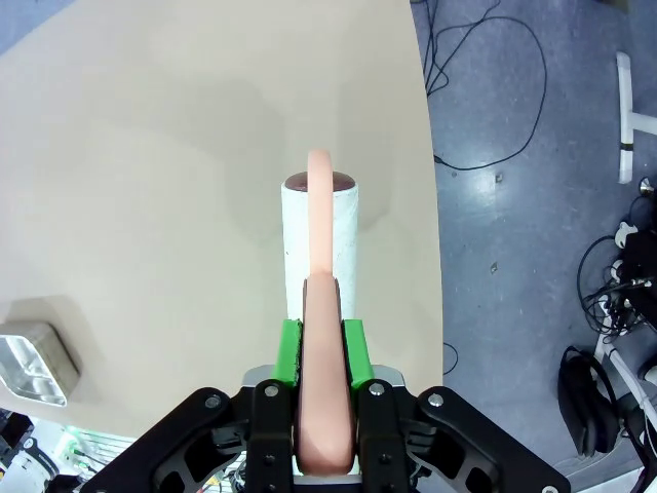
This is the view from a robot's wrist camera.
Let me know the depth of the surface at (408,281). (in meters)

0.357

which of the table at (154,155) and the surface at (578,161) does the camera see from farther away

surface at (578,161)

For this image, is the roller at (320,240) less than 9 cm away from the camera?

No.

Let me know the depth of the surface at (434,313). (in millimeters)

370

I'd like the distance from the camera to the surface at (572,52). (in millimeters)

968

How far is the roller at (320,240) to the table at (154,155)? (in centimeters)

24.0

